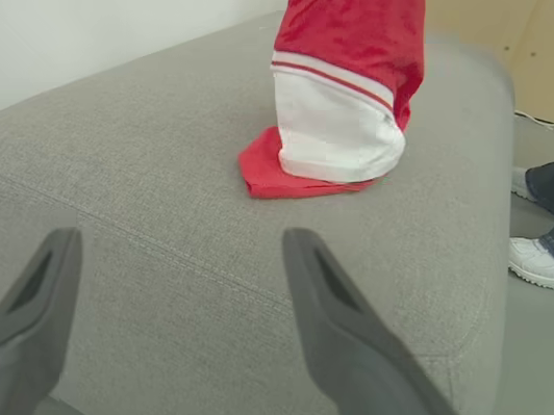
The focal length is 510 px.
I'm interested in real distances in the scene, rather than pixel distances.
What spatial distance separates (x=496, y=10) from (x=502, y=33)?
0.274 feet

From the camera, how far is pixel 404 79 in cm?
43.2

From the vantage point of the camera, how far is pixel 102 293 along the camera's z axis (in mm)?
408

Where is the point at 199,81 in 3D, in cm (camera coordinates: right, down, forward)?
(-9.4, -15.4, 60.9)

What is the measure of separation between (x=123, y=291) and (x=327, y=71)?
0.241m

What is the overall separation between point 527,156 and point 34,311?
1.673 m

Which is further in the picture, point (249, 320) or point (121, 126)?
point (121, 126)

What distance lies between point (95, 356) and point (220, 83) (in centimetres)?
34.4

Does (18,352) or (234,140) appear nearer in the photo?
(18,352)

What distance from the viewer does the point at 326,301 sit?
0.299ft

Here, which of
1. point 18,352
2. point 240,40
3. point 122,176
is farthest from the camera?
point 240,40

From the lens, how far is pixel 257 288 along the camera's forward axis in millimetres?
383

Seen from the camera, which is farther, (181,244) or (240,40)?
(240,40)

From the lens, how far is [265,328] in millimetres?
378

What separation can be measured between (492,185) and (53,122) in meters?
0.458

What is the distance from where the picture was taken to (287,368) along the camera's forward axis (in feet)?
1.233

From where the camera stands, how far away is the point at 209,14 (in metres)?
0.970

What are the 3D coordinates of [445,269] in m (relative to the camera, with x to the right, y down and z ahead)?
(0.127, 0.047, 0.420)

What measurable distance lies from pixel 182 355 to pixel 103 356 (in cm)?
8.1

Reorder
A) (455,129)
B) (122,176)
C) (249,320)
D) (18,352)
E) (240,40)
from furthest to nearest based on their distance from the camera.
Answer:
(240,40) → (455,129) → (122,176) → (249,320) → (18,352)

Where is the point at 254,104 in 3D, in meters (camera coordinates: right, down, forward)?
(-0.025, -0.115, 0.567)

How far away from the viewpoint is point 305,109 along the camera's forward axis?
0.429 m

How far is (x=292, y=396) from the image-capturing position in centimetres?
37.8
